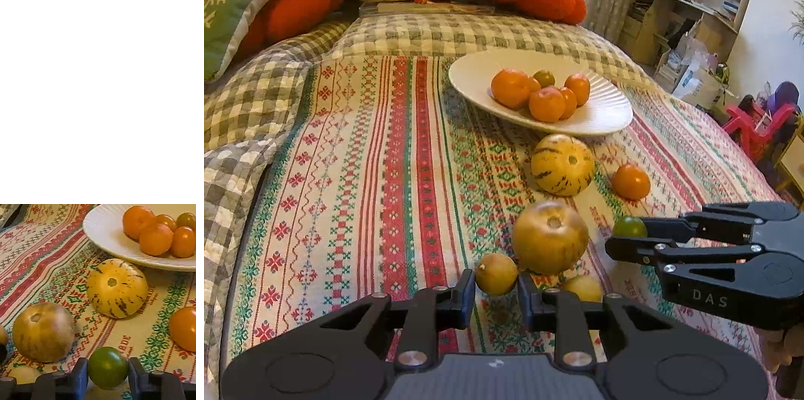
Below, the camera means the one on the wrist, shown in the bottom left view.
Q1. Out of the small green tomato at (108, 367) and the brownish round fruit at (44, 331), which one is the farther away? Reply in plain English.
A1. Farther: the brownish round fruit

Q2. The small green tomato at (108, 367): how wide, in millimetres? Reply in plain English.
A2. Looks like 25 mm.

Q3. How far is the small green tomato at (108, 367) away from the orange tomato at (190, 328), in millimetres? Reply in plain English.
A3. That's roughly 72 mm.

